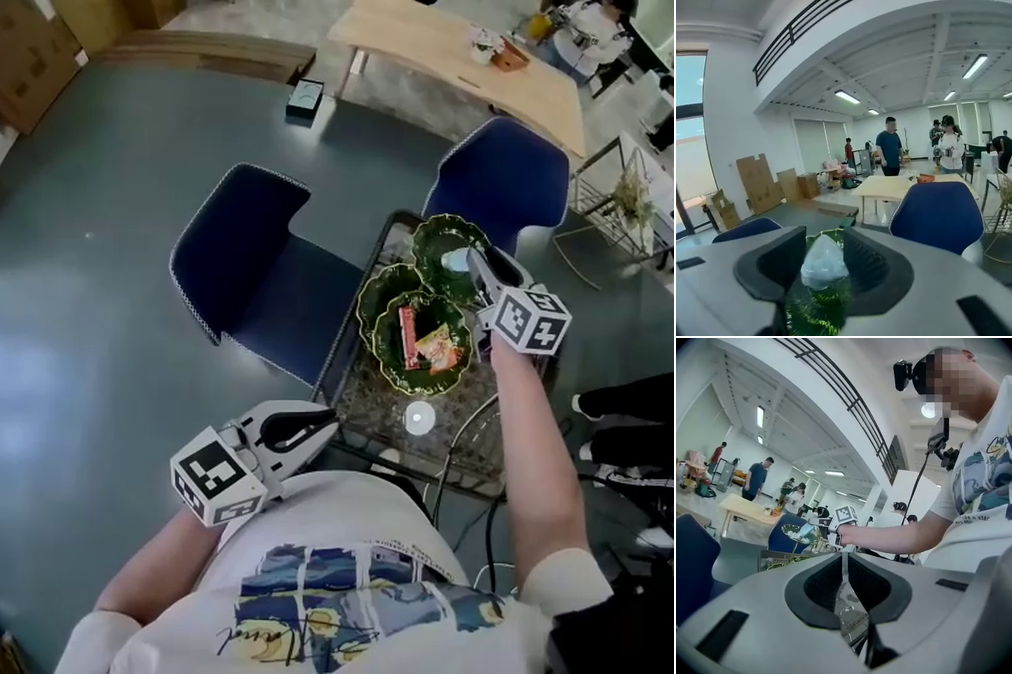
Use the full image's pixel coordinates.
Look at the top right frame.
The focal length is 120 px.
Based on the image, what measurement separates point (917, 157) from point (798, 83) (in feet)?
19.651

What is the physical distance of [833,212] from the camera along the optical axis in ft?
7.039

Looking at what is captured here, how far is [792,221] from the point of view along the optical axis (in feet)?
6.143

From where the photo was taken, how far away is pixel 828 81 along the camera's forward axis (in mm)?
2507

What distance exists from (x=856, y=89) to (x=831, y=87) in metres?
0.801

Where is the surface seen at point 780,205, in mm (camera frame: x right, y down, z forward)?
(-1559, 955, 2625)

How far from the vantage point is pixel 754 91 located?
2.264m

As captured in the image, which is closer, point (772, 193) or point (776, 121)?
point (772, 193)

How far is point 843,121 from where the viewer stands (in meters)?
6.181

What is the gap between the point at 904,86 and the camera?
3.302 meters

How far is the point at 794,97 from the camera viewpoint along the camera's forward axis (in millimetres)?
2891

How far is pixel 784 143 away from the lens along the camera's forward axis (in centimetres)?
317.5

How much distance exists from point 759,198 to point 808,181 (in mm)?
1433

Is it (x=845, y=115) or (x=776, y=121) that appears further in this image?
(x=845, y=115)

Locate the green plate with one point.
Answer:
(813, 315)

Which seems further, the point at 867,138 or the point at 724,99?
the point at 867,138

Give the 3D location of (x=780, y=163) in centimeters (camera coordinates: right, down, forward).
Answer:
(-176.5, -14.0, 300.4)

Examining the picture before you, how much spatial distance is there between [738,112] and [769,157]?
135.5cm
